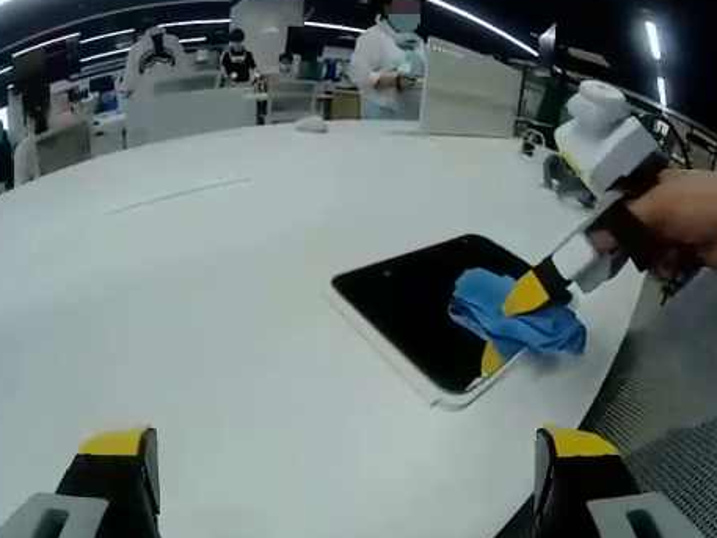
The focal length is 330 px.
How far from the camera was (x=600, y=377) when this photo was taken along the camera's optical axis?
23.3 cm

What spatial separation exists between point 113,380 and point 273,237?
24.6cm

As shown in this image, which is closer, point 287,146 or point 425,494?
point 425,494

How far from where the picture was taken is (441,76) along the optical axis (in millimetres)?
1030

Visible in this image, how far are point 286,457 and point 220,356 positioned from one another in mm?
97

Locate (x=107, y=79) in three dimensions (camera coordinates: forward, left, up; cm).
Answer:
(375.9, 418.3, 343.1)

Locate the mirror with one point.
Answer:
[416,303]

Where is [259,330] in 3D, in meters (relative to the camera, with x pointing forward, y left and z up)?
(0.256, 0.080, -0.048)

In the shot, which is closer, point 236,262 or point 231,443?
point 231,443

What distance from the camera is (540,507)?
0.067 m

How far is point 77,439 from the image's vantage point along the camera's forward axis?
14.2 centimetres

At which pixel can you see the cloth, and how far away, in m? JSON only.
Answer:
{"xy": [521, 323], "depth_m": 0.237}

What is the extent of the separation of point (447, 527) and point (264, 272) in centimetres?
27.7

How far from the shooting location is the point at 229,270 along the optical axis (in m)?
0.326

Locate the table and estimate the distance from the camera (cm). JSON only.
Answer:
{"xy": [173, 334], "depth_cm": 24.1}

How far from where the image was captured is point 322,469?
0.163m

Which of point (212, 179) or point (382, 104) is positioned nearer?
point (212, 179)

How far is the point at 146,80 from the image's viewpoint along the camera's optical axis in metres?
1.651

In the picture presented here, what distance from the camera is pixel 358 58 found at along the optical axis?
1.549 metres

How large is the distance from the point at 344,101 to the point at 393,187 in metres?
4.123
